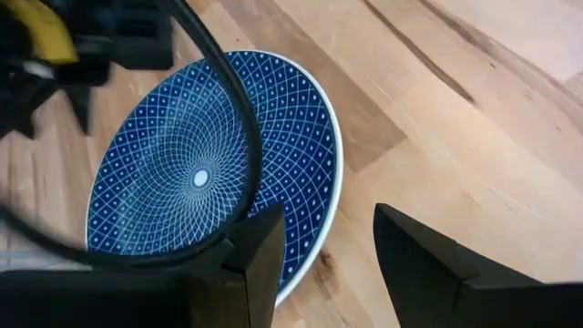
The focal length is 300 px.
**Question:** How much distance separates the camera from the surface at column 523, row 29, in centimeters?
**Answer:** 20.7 cm

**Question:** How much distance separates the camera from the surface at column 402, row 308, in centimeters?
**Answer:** 8.0 cm

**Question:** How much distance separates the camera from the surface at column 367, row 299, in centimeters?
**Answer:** 18.6 cm

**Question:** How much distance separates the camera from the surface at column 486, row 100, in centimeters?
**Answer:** 20.0 cm

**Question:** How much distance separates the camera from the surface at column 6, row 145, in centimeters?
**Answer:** 45.3 cm

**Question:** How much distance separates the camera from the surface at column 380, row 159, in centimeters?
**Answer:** 21.5 cm

